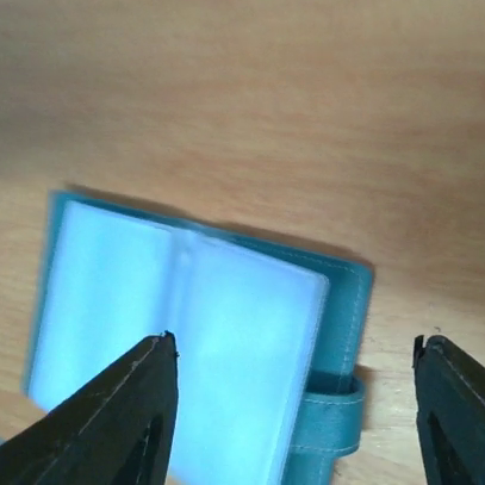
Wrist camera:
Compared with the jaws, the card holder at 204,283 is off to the left.
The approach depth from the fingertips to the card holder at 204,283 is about 78 mm.
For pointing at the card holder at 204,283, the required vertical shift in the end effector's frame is down.
